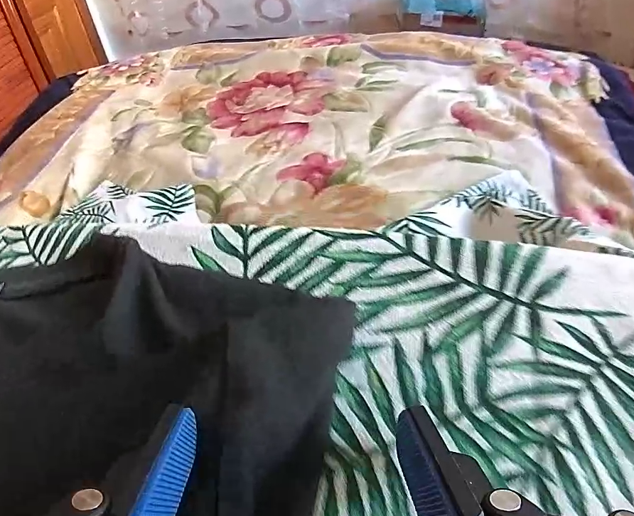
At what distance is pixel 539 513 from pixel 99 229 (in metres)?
0.237

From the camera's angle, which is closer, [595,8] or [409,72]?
[409,72]

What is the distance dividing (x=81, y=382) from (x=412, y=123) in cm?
70.7

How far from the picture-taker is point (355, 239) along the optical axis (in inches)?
7.49

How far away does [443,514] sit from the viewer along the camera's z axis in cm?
7.5

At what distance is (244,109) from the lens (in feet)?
2.798

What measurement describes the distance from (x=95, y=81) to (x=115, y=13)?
3.290 feet

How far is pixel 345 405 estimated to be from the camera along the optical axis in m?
0.138

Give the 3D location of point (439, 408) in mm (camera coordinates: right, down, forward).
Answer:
(39, 46, 132)

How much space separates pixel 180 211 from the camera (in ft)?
1.924

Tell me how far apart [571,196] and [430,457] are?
624 millimetres

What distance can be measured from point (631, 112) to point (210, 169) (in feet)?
2.834

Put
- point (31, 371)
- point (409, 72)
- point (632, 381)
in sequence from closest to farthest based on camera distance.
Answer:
point (632, 381) < point (31, 371) < point (409, 72)

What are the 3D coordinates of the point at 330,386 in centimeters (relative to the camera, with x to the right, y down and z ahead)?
(0.4, 4.1, 13.9)

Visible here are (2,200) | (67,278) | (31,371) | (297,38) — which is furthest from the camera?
(297,38)

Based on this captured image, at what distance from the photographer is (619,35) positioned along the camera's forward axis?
1.331m

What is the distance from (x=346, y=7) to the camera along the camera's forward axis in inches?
63.18

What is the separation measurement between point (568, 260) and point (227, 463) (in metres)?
0.158

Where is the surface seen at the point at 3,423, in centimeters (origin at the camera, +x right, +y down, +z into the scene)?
(-13.3, 6.7, 14.7)

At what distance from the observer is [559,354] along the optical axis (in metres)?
0.140

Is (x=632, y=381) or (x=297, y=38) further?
(x=297, y=38)

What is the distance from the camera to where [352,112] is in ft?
2.622

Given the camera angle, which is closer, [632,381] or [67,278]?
[632,381]
